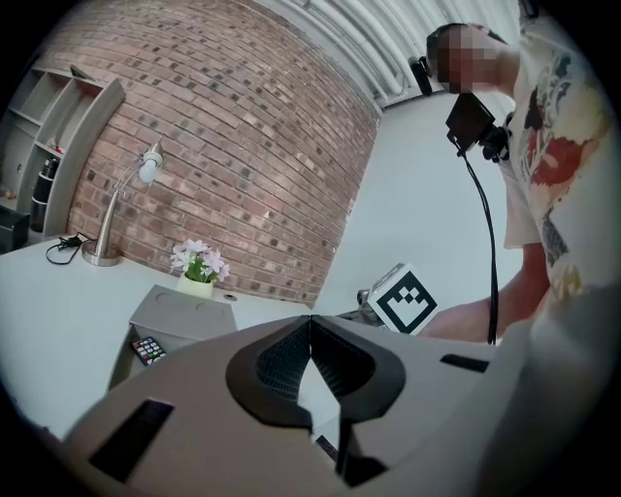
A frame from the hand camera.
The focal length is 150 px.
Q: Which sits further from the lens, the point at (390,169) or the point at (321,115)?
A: the point at (390,169)
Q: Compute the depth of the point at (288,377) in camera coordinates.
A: approx. 7.5 centimetres
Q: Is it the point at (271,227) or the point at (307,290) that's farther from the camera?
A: the point at (307,290)
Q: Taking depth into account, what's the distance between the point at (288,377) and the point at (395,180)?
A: approx. 110.2 centimetres
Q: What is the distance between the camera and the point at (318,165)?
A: approx. 78.8 centimetres
